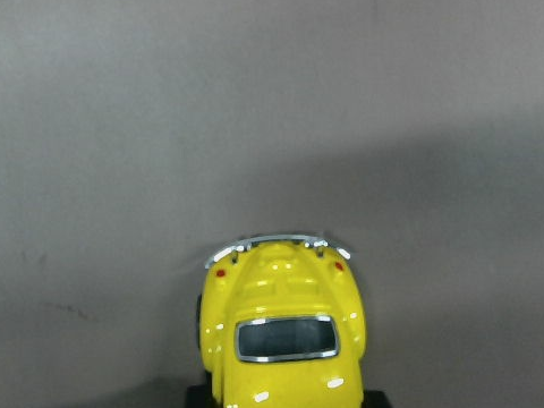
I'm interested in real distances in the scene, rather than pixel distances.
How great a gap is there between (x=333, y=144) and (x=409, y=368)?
0.246 ft

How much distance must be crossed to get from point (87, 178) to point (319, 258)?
73 millimetres

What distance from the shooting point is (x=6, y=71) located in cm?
15.2

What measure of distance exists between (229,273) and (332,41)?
7.4cm

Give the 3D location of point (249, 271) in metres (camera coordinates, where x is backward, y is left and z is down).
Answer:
(-0.138, 0.006, 0.018)

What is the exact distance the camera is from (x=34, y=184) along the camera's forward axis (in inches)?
6.11

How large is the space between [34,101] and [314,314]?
0.333ft

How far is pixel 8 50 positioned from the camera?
0.497ft

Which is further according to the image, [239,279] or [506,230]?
[506,230]

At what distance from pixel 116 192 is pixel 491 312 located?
12.2 cm

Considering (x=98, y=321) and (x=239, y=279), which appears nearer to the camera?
(x=239, y=279)

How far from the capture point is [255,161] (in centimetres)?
15.8

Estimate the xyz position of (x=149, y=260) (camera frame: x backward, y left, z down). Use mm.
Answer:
(-159, 38, 17)

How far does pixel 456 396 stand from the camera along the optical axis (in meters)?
0.168

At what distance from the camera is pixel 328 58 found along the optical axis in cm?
15.7

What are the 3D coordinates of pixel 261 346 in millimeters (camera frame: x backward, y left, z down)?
(-127, 3, 35)

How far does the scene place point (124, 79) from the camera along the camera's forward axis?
0.505ft

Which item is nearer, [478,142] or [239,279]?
[239,279]

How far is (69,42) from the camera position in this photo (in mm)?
152

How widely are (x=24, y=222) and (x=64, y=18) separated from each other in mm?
61

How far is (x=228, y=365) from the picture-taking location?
126 millimetres
